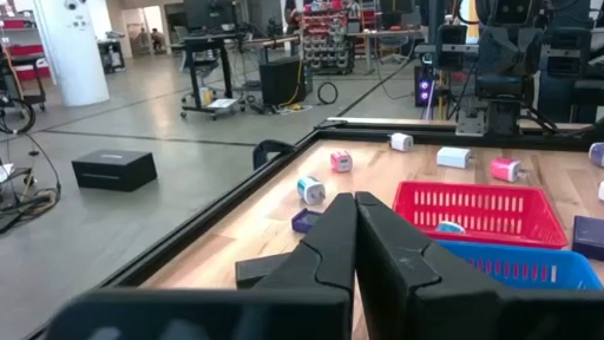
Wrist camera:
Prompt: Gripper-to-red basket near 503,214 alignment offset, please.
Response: right: 0.196 m; down: 0.169 m

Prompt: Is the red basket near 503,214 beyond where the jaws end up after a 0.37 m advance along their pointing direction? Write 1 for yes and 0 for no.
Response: 0

